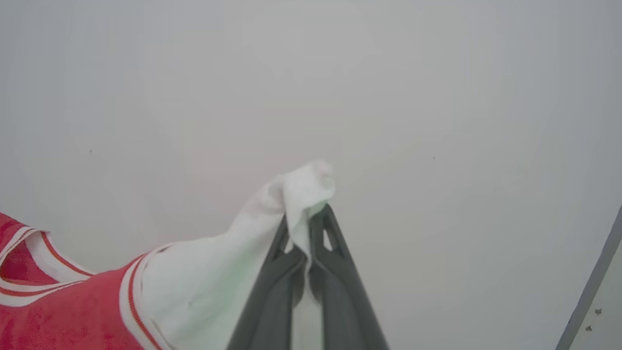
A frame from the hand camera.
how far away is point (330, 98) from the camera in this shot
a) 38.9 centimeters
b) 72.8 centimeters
a)
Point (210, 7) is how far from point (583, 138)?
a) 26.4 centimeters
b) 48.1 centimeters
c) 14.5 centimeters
b)
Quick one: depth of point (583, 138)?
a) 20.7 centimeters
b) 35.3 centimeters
b)
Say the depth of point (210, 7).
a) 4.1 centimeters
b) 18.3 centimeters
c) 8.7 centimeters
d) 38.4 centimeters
d)
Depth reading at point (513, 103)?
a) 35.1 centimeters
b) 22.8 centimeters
a)
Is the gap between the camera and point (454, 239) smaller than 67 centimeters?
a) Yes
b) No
a)
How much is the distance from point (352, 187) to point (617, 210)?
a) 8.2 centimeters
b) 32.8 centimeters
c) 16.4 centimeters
b)
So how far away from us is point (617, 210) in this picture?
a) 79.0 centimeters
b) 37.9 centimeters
b)
